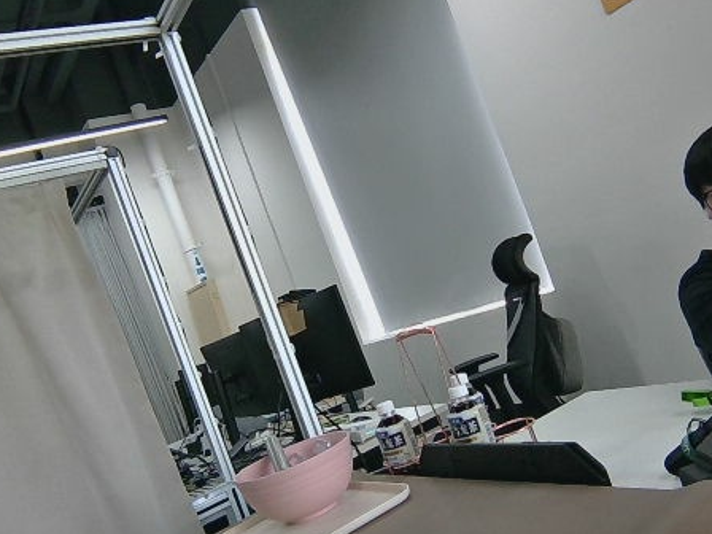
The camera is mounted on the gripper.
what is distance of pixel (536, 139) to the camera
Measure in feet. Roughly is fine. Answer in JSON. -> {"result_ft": 11}
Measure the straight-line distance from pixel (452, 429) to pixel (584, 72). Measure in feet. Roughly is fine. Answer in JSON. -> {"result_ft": 7}
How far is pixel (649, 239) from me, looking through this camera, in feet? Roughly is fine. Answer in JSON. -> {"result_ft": 10}
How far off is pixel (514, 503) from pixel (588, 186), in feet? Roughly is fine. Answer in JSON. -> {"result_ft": 8}
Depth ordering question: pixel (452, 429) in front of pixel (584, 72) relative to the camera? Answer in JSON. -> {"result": true}
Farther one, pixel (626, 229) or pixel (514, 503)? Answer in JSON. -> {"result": "pixel (626, 229)"}
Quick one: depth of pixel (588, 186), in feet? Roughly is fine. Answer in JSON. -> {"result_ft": 10}
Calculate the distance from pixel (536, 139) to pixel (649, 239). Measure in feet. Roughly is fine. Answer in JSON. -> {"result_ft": 2}
